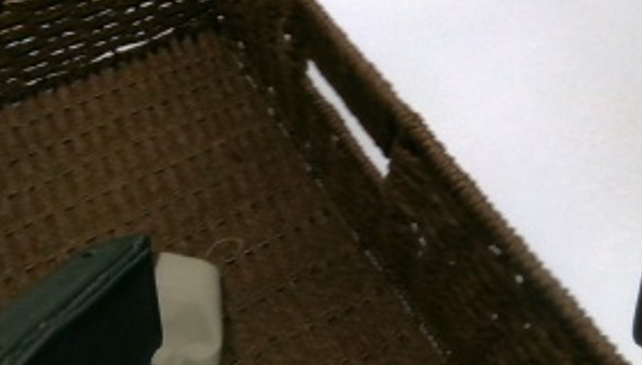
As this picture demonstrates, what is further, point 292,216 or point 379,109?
point 292,216

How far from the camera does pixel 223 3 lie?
1.100 ft

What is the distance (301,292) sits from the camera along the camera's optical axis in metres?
0.259

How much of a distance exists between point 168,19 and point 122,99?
6.7cm

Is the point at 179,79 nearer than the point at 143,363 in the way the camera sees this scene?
No

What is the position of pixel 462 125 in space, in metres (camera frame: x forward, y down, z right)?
(0.329, -0.038, 0.094)

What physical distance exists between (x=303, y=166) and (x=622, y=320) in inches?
7.75

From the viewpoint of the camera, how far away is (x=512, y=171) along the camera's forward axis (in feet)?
1.010

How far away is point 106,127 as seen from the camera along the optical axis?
12.86 inches

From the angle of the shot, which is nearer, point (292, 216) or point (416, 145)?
point (416, 145)

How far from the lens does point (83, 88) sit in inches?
13.66

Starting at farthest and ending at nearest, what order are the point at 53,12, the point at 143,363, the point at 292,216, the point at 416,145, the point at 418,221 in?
the point at 53,12, the point at 292,216, the point at 418,221, the point at 416,145, the point at 143,363

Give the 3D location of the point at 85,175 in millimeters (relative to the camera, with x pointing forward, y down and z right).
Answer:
(306, -4, -140)

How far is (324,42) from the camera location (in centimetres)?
21.0

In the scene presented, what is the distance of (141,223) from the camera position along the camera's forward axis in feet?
0.939

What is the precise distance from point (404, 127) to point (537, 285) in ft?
0.228

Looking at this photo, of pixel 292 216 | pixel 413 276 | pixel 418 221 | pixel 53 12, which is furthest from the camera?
pixel 53 12

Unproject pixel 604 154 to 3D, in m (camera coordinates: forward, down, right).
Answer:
(0.313, -0.018, 0.183)

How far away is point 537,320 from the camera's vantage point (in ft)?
0.488

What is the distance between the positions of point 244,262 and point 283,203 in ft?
0.140

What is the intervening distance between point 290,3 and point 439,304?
0.149 m

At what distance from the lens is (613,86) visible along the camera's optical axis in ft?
1.140

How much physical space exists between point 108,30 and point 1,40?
6.2 centimetres
